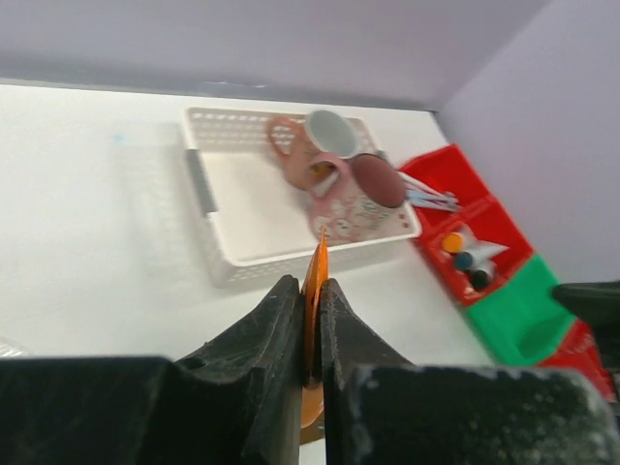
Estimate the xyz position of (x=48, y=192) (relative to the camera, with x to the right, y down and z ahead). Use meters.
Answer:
(-0.276, -0.042, 0.452)

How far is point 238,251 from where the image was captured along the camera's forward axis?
0.523 metres

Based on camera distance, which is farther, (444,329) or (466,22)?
(466,22)

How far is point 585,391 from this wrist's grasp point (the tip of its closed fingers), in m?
0.118

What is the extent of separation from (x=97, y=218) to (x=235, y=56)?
1.005 feet

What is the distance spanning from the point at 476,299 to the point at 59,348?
0.541m

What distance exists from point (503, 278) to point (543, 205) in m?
0.263

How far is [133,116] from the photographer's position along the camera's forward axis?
54.7cm

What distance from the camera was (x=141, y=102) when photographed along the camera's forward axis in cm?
56.4

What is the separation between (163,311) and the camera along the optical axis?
1.470 ft

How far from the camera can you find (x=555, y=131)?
76.8 cm

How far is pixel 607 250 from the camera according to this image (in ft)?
2.362

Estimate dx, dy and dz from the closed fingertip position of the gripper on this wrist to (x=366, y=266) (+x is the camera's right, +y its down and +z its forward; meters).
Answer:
(0.082, 0.032, 0.466)

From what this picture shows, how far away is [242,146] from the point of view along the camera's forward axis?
591mm

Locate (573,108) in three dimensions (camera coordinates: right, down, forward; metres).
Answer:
(0.477, -0.223, 0.737)

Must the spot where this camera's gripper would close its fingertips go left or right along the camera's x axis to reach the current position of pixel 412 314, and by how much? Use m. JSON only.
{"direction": "right", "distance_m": 0.150}

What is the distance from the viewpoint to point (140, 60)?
560mm

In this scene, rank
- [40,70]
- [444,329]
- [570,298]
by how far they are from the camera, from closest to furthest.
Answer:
[570,298] < [40,70] < [444,329]

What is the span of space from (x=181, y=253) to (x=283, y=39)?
0.345m

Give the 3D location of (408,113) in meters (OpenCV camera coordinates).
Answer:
(0.206, -0.248, 0.875)

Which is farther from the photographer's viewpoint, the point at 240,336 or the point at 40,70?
the point at 40,70

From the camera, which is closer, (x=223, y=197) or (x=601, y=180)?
(x=223, y=197)

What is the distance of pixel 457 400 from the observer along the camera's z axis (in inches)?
1.24

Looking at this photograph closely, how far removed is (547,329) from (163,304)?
0.599m

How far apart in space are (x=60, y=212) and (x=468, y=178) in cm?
63.4

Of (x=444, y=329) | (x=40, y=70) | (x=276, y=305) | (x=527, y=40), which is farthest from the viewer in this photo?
(x=527, y=40)

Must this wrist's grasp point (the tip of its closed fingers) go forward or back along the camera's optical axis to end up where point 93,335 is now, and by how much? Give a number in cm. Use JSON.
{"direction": "forward", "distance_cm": 25.7}
